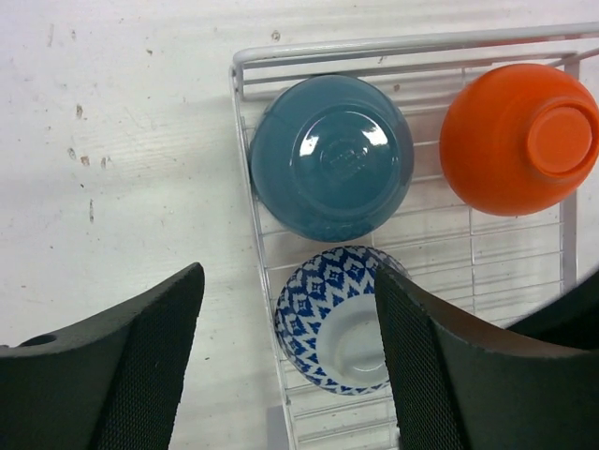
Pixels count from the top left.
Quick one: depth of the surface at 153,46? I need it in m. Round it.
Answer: 0.28
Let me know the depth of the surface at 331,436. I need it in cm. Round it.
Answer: 36
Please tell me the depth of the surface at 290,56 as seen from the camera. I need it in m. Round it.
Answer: 0.29
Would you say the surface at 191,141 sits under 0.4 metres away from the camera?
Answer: yes
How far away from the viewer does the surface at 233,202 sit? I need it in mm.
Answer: 310
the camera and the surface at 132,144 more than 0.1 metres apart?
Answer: yes
